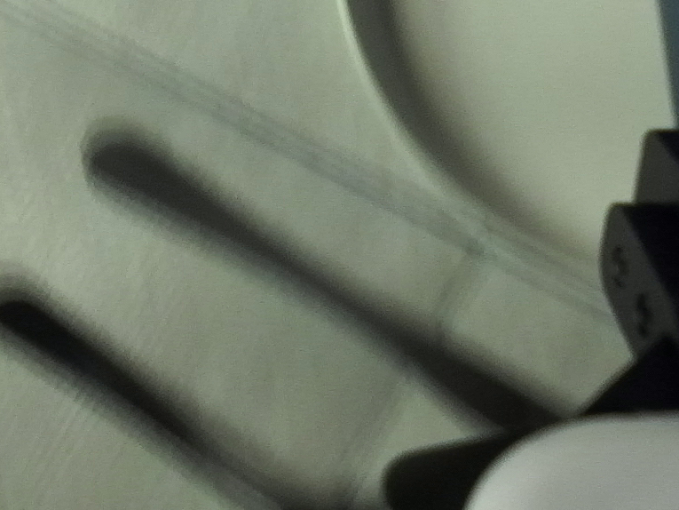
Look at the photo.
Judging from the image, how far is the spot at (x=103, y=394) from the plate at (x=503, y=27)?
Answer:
About 7.1 inches.
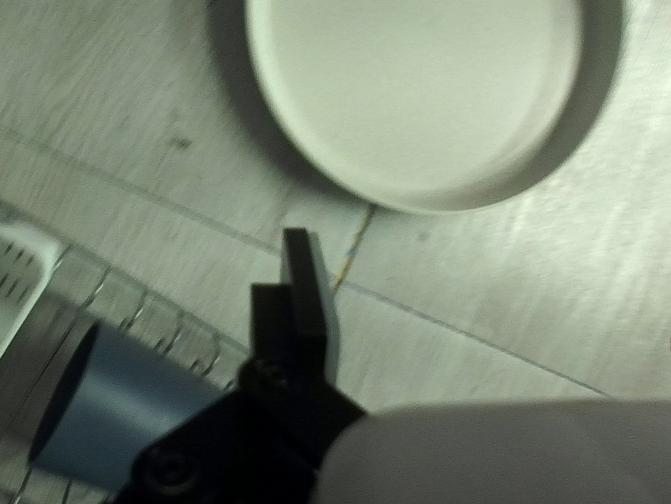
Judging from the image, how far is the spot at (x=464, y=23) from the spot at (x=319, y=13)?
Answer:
About 4.1 inches.
